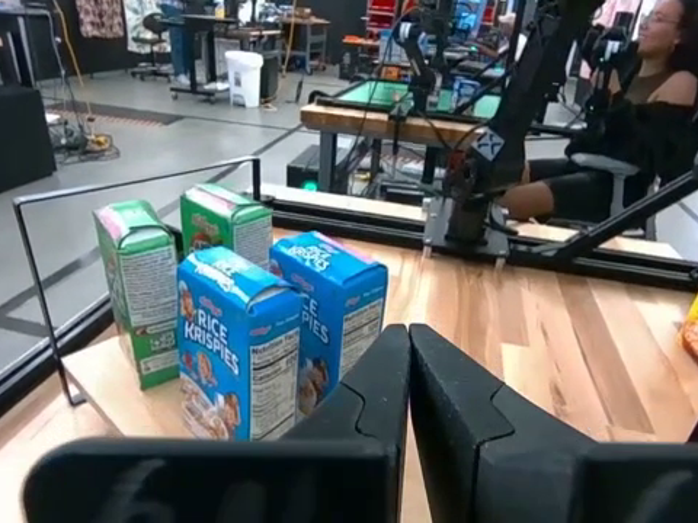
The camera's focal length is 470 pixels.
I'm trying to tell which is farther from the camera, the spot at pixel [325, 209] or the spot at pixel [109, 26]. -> spot at pixel [109, 26]
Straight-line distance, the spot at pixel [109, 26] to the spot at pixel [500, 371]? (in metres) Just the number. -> 5.40
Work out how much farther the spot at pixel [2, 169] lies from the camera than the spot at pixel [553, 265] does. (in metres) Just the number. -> 2.04
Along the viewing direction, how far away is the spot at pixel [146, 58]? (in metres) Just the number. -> 5.24
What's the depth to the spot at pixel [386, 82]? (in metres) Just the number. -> 2.04
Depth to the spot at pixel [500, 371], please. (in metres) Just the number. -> 0.47
